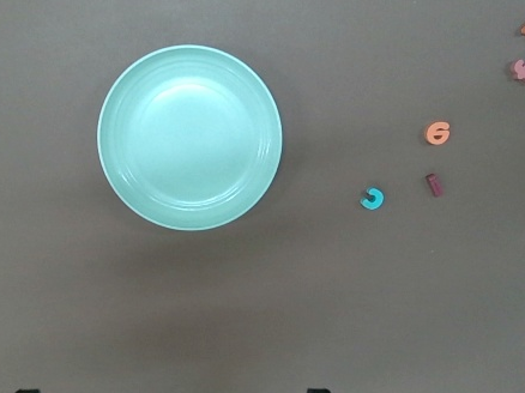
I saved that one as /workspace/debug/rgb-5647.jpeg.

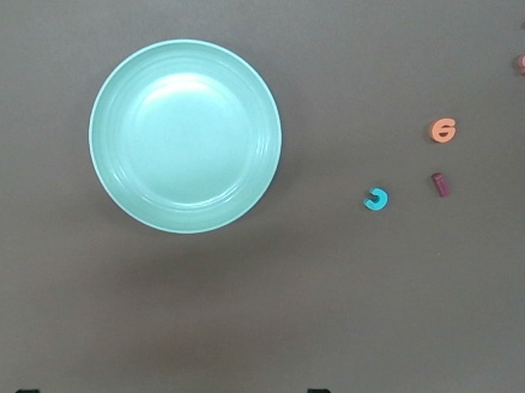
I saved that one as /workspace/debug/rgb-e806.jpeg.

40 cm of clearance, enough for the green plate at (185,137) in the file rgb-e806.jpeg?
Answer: yes
